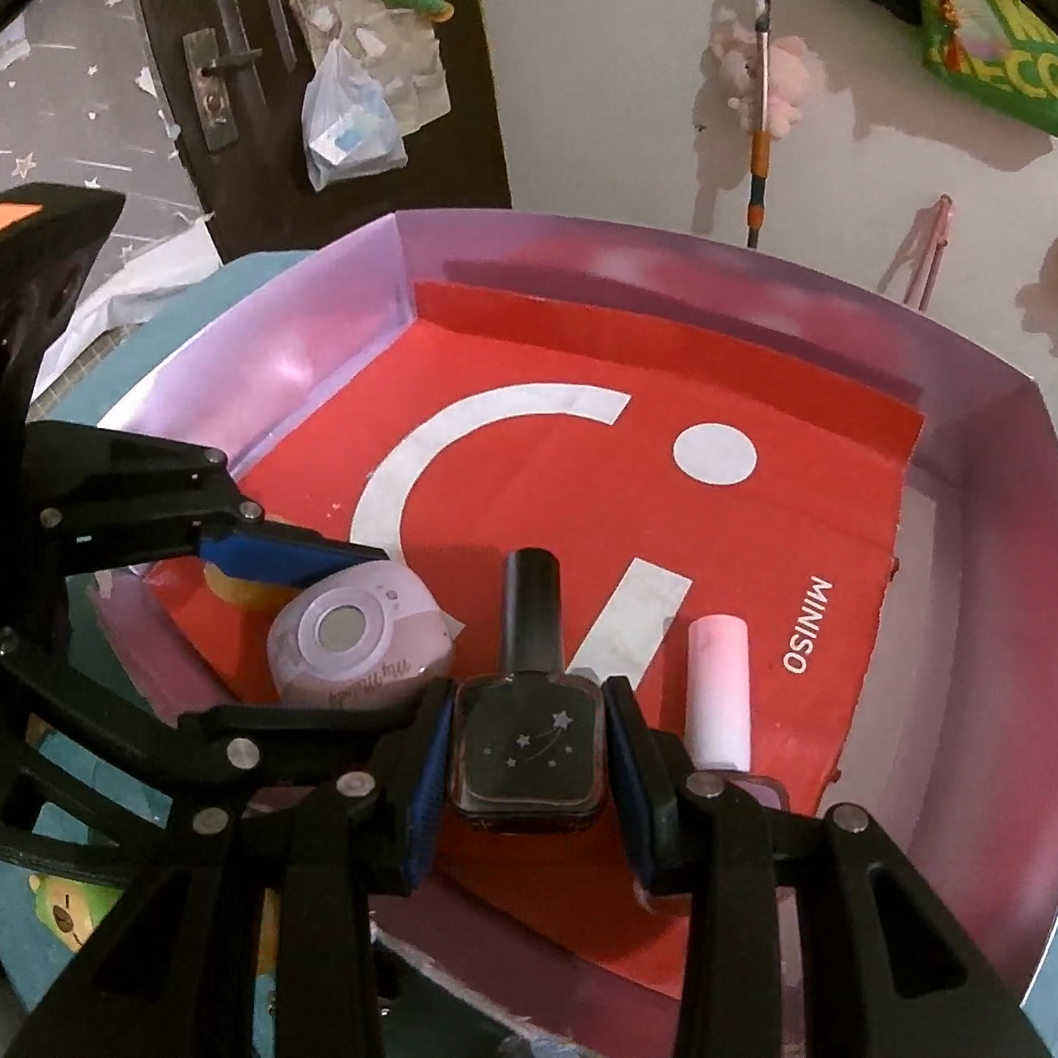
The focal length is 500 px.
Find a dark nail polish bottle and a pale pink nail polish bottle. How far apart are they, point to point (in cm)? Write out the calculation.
Dark nail polish bottle: pixel (526, 737), depth ≈ 10.3 cm
Pale pink nail polish bottle: pixel (719, 701), depth ≈ 11.2 cm
Offset across the image ≈ 4.7 cm
Depth offset = 11.2 − 10.3 = 0.9 cm
Distance = √(offset across the image² + depth offset²) = √(4.7² + 0.9²) = 4.8 cm
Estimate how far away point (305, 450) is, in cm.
21.0
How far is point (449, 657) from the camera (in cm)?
12.9
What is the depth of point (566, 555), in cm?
16.3
